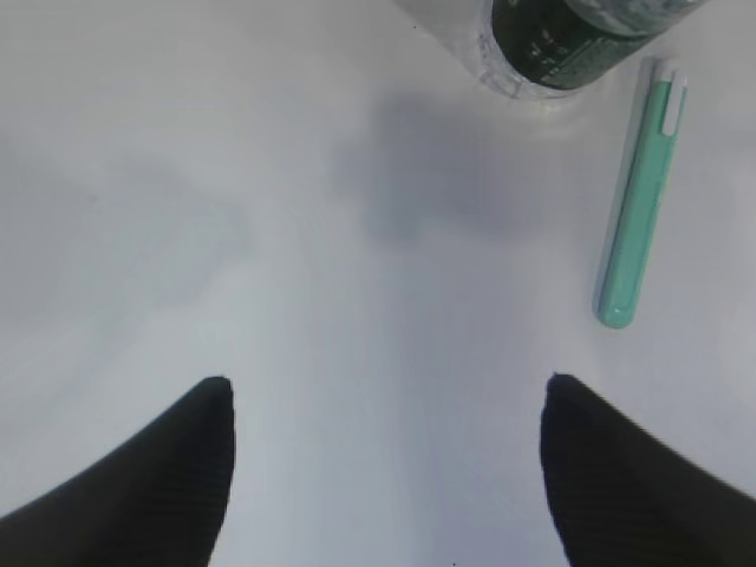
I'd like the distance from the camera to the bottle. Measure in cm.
21.5 cm

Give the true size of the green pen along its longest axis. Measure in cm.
12.4 cm

